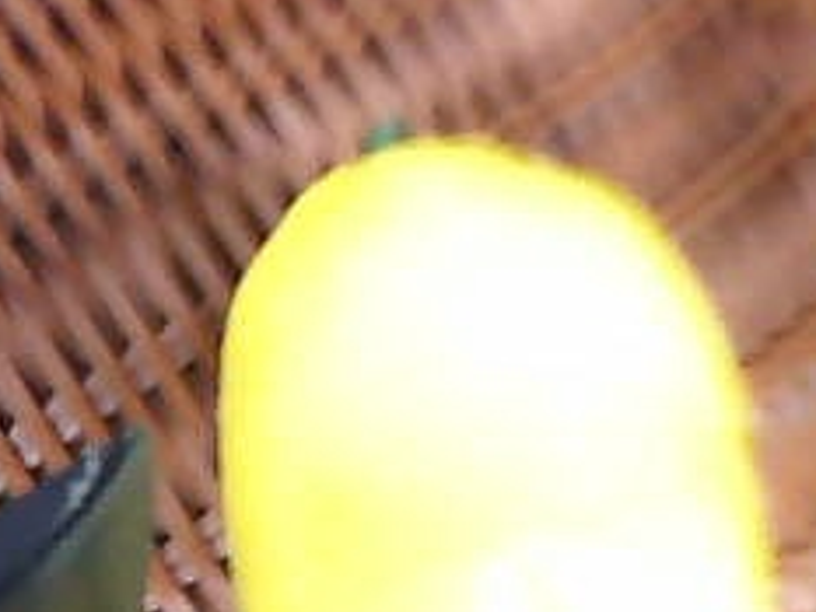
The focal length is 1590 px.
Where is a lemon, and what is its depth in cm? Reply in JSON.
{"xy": [565, 375], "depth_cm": 15.0}
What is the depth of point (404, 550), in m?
0.15
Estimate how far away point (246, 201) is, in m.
0.20
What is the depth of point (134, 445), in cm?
10.6
